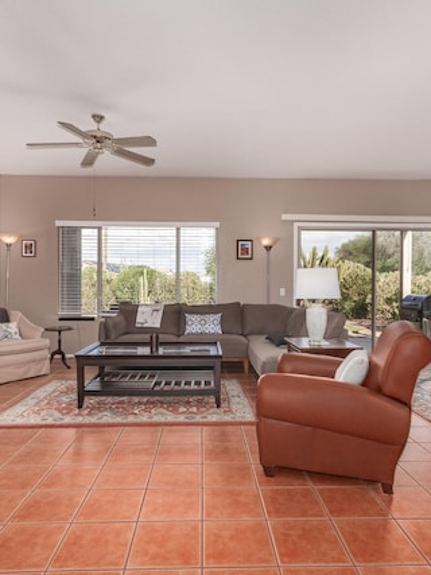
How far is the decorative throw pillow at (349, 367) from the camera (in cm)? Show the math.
Edge pixels: (358, 349), (358, 385)
True span ≈ 22.4 cm
Apparent span = 385 - 349 = 36 px
Focal length ≈ 410 px
Distance from the camera = focal length * true span / apparent span = 410 * 22.4 / 36 = 255.1 cm
